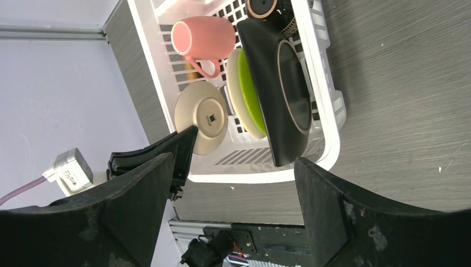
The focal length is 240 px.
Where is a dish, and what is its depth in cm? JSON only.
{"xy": [200, 105], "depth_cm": 37.0}
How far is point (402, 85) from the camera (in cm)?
33.7
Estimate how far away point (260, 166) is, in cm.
38.3
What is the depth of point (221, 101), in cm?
41.1
